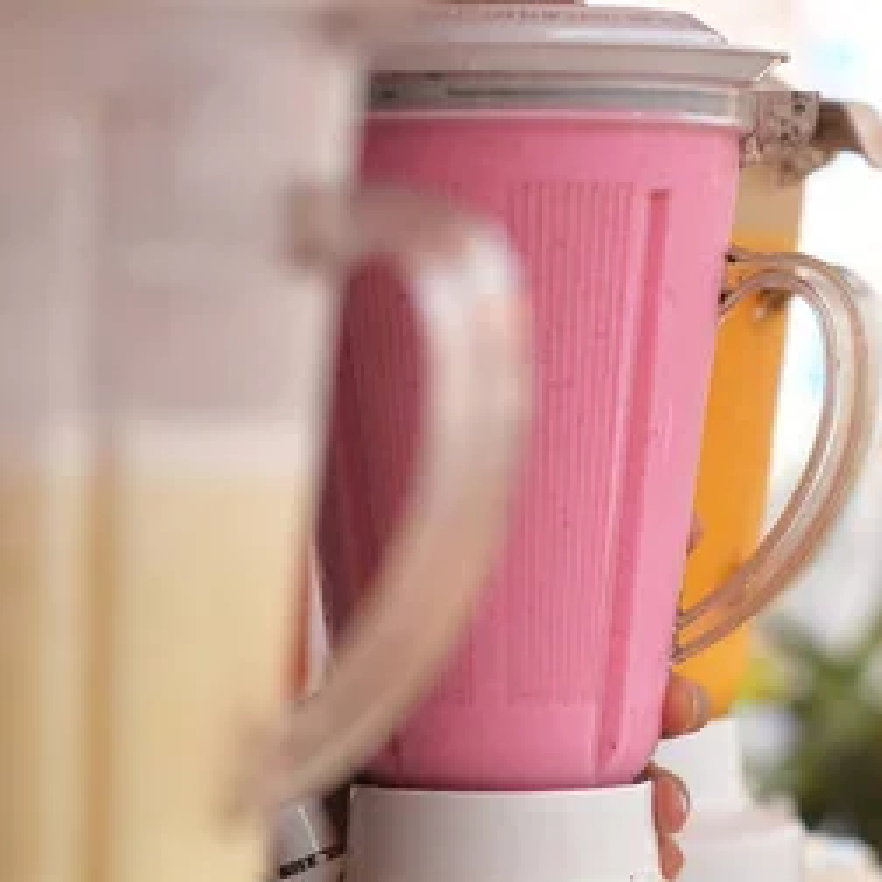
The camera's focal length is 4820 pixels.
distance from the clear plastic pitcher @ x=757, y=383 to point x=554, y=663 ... 25 cm
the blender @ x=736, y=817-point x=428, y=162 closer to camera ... point x=428, y=162
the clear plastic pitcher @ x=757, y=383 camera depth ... 143 cm
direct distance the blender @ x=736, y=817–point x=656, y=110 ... 32 cm
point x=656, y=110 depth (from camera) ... 115 cm
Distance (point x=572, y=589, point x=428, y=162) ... 11 cm
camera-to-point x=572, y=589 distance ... 119 cm
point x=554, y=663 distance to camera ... 120 cm
